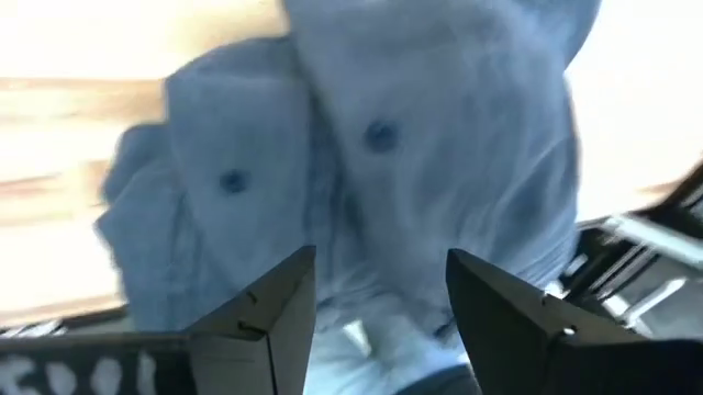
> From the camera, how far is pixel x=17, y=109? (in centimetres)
15.9 centimetres from the camera.
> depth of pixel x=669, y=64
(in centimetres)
The depth is 31.0 centimetres.
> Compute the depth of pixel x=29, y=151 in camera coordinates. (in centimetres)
The camera is 17.3 centimetres from pixel x=29, y=151.
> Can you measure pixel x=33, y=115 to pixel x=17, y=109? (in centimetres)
About 0.6 centimetres.
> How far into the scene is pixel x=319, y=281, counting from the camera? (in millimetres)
About 141 millimetres from the camera.
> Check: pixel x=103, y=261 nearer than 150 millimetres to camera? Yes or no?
no
